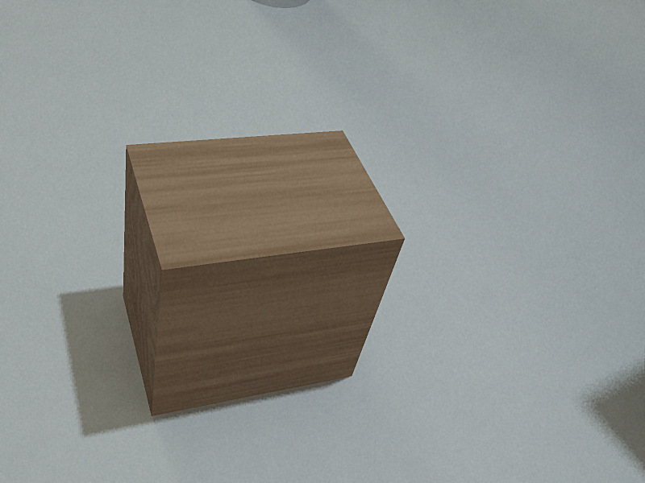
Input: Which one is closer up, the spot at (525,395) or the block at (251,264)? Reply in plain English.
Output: In this photo, of the spot at (525,395) and the block at (251,264), the one closer to the camera is the block at (251,264).
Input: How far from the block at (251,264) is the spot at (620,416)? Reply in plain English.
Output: A string stretched from the spot at (620,416) to the block at (251,264) would measure 14.8 centimeters.
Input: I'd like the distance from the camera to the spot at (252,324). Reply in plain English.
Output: The depth at the spot at (252,324) is 20.8 centimeters.
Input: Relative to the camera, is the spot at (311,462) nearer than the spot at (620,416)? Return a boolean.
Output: True
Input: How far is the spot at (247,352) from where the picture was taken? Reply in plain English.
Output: The spot at (247,352) is at a depth of 21.7 centimeters.
